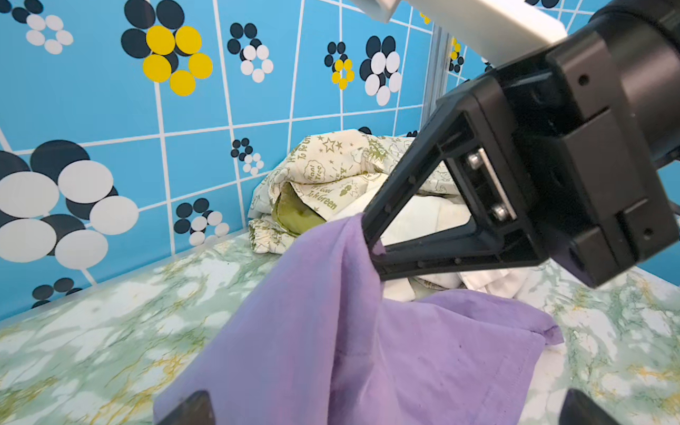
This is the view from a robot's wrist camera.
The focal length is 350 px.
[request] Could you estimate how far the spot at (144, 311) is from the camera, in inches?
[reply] ~19.3 in
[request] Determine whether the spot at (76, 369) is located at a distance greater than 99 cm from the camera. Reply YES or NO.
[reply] NO
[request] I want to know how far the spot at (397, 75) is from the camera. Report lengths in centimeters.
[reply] ~77.2 cm
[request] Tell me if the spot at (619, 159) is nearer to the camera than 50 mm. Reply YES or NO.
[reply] NO
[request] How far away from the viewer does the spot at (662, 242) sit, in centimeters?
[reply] ~9.7 cm
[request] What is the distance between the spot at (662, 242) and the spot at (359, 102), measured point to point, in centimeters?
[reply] ~68.0 cm
